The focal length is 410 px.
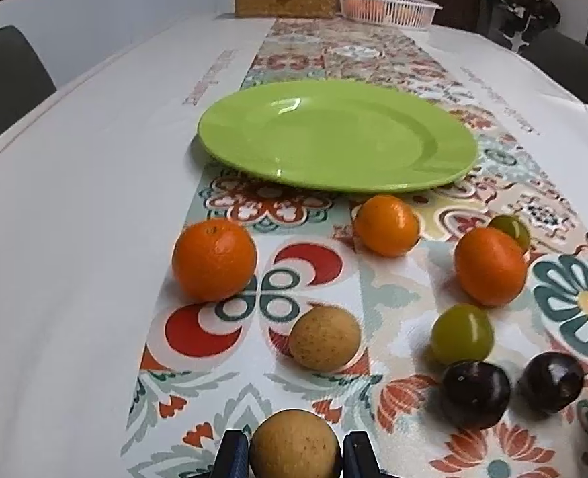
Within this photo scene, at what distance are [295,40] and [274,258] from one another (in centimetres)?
60.1

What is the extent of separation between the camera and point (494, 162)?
32.5cm

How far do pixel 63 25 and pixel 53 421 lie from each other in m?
1.508

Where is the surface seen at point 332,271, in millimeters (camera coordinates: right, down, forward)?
(20, 16, 208)

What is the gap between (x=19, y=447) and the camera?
128mm

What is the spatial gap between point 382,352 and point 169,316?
98 millimetres

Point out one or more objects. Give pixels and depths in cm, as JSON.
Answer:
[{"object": "tan round fruit", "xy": [295, 463], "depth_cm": 10.1}, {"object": "white basket", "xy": [389, 7], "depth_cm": 89.3}, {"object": "empty green plate", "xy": [367, 117], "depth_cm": 36.0}]

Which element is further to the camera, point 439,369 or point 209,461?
point 439,369

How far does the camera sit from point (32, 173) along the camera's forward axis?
0.316 metres

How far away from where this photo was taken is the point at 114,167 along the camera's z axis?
30.6cm

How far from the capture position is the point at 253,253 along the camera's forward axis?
18.9cm

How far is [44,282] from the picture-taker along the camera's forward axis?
8.06 inches

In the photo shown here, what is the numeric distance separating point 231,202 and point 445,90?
364 mm

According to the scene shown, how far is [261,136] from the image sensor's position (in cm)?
32.0

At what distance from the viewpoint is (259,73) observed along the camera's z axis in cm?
49.6

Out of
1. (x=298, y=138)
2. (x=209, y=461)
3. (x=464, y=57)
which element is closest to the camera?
(x=209, y=461)

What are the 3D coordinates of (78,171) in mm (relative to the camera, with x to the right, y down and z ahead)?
(-174, -64, 305)
